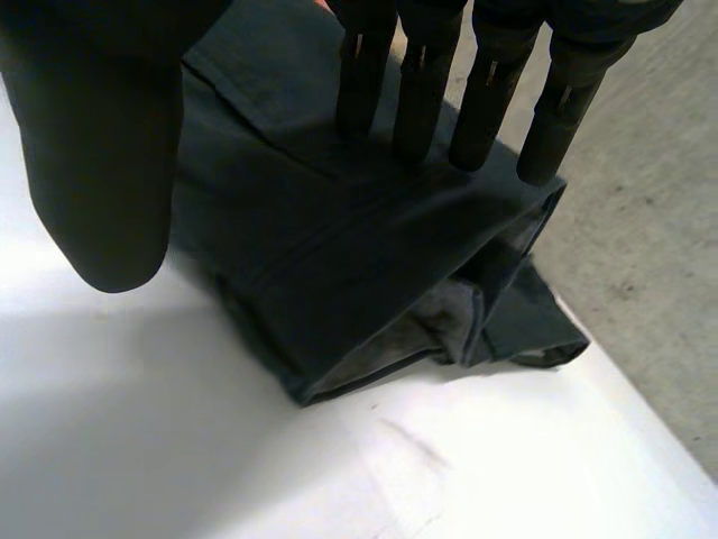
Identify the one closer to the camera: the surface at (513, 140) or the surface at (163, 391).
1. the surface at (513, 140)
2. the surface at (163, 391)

2. the surface at (163, 391)

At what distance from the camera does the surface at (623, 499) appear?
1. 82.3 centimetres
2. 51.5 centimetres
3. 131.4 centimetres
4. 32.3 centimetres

4. 32.3 centimetres

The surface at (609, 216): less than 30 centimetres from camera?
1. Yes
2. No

2. No

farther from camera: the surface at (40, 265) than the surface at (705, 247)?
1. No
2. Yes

1. No

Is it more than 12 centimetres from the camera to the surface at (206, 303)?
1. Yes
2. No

1. Yes

